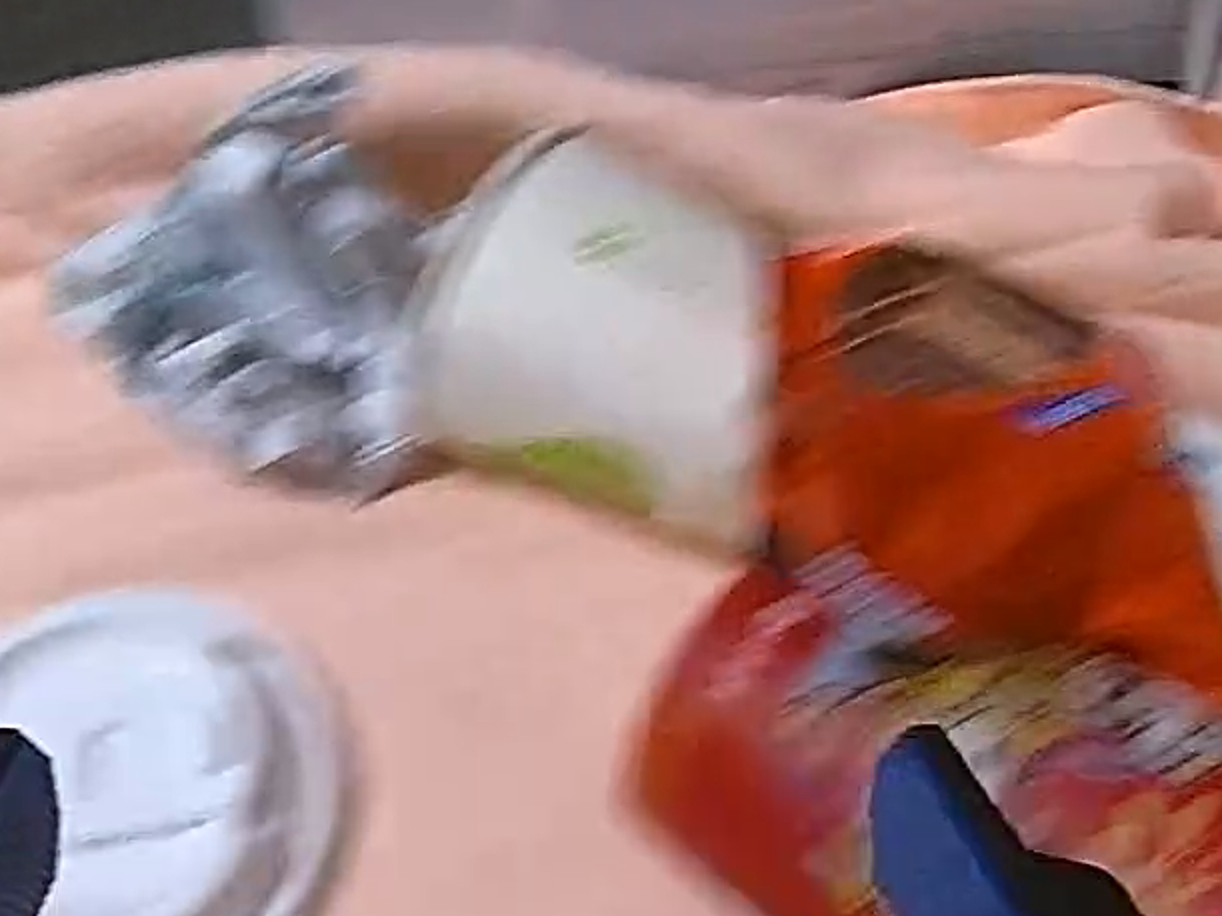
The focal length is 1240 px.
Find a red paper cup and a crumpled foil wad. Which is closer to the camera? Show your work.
Red paper cup: pixel (1059, 779), depth ≈ 14.2 cm
Crumpled foil wad: pixel (239, 299), depth ≈ 25.0 cm
Comparison: 14.2 < 25.0
Closer: red paper cup
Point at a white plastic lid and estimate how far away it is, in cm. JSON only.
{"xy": [139, 819], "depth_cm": 20.7}
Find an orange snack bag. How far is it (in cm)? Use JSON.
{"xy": [999, 439], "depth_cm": 15.0}
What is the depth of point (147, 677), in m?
0.225
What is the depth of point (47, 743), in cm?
21.9
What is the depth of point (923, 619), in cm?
15.2
